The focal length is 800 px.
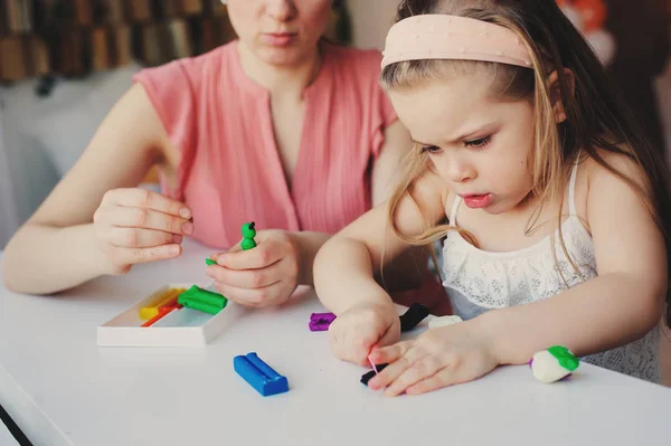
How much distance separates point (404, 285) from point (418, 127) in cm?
38

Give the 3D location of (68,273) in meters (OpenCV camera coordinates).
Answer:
(-0.36, 0.07, 1.08)

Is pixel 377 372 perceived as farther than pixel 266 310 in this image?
No

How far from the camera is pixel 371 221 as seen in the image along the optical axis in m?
1.10

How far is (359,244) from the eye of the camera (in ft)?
3.51

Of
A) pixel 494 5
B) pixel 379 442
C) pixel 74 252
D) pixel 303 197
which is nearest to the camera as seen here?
pixel 379 442

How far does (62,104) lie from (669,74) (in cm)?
200

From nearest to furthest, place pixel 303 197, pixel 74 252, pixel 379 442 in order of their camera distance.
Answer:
pixel 379 442, pixel 74 252, pixel 303 197

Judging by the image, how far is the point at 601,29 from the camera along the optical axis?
2.76m

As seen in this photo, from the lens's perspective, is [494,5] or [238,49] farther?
[238,49]

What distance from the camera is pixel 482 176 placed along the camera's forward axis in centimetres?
94

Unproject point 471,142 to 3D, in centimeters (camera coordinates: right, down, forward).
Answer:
(16, -9, 93)

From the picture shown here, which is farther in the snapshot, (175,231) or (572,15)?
(572,15)

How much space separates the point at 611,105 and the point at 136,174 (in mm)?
710

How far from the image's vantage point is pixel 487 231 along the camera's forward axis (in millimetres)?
1097

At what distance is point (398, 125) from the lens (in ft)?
4.35

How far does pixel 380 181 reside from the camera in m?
1.30

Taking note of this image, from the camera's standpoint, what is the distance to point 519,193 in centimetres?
100

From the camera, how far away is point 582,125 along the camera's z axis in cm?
100

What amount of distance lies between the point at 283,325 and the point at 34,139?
1.92 meters

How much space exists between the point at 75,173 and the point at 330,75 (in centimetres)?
44

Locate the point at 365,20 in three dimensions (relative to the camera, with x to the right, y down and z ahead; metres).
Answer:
(0.13, -0.86, 3.40)

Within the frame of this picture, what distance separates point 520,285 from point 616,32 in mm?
1970
